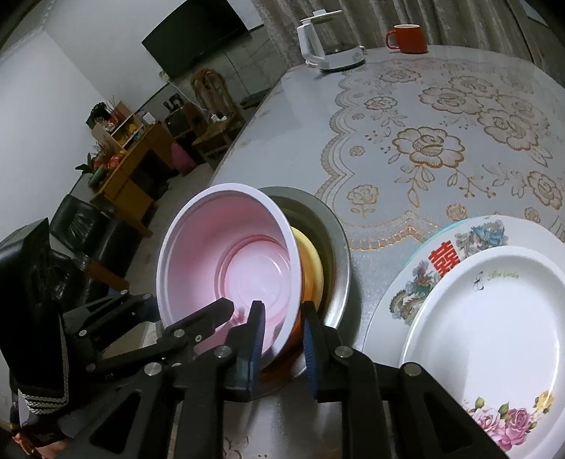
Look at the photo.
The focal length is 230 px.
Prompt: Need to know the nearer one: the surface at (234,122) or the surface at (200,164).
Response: surface at (234,122)

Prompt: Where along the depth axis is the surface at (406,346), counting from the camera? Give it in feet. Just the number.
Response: 0.3

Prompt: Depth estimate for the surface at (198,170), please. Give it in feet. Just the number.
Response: 8.2

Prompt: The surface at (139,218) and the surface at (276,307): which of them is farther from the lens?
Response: surface at (139,218)

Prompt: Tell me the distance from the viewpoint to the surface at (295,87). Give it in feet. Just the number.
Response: 1.7

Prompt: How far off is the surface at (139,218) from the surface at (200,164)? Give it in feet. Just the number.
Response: 3.1

